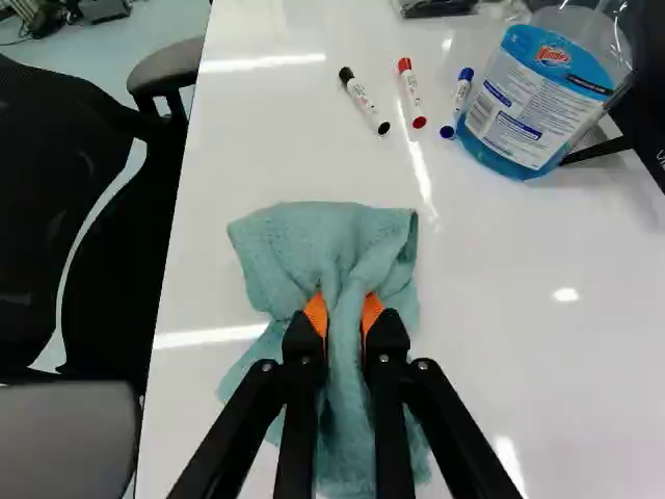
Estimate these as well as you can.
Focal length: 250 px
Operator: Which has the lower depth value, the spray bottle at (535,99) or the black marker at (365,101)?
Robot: The spray bottle, by the look of it.
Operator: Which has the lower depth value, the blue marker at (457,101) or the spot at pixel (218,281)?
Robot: The spot at pixel (218,281), by the look of it.
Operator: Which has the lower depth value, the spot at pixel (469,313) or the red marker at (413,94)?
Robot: The spot at pixel (469,313), by the look of it.
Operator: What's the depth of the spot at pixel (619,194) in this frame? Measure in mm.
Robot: The camera is 257mm from the spot at pixel (619,194).
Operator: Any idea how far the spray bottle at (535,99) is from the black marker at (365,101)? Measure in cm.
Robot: About 18cm.
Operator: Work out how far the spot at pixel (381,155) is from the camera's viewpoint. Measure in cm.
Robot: It's about 28cm away.
